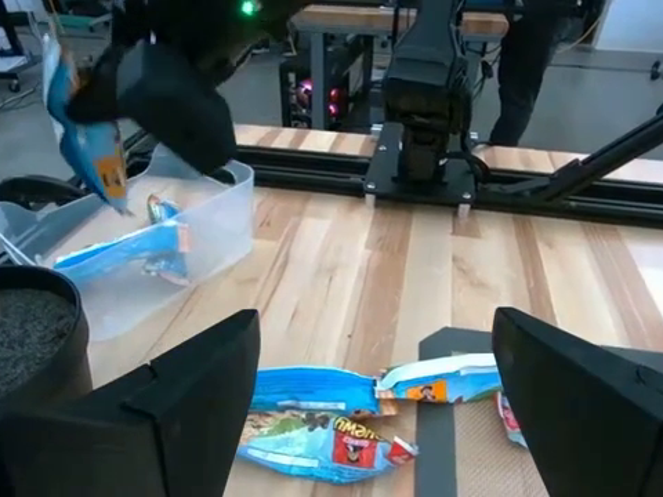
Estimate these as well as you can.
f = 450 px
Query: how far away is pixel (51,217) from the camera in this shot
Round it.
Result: 46 cm.
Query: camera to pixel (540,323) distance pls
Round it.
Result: 9 cm.
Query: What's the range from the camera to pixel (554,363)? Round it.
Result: 8 cm.
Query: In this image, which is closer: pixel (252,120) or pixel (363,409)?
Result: Pixel (363,409).
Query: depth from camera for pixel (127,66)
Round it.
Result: 21 cm.
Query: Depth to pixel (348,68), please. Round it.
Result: 233 cm.
